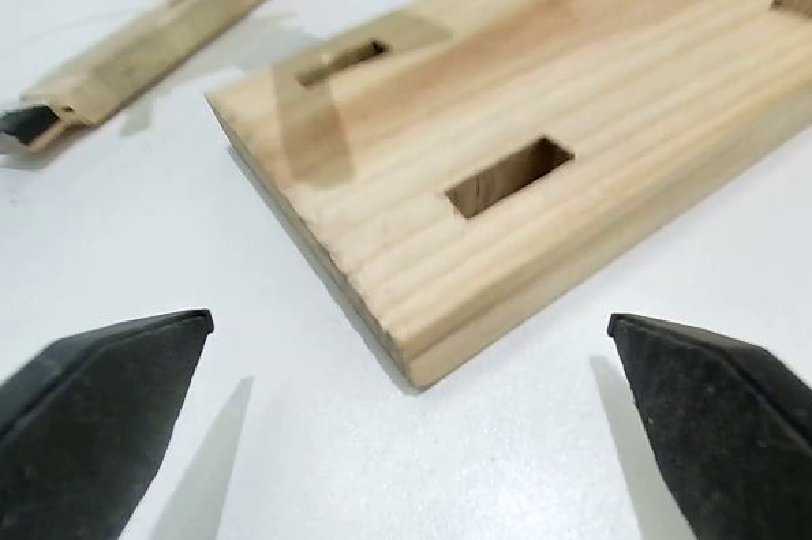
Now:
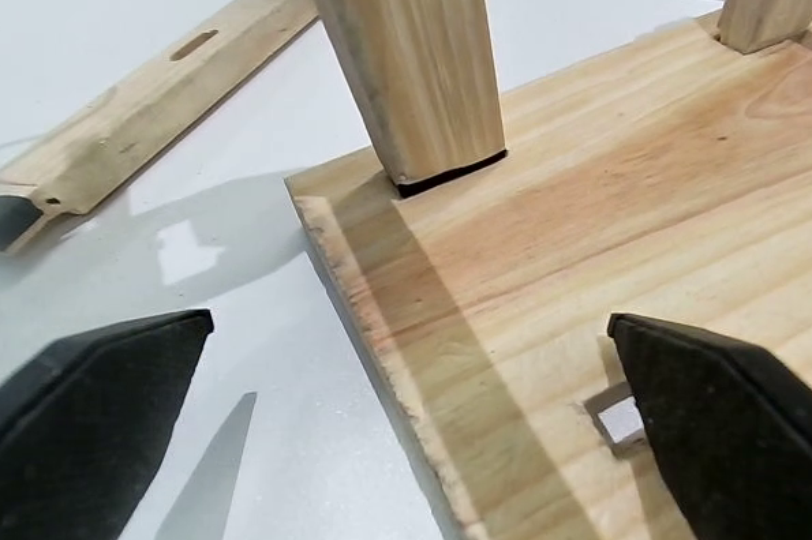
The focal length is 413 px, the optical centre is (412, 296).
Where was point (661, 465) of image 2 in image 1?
on the gripper
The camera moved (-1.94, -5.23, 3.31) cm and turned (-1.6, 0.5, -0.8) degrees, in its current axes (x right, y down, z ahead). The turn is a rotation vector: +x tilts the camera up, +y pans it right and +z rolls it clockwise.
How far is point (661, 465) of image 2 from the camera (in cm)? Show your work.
Same point in image 1: it moves with the camera, so can't triangulate
Estimated depth ≈ 8.6 cm
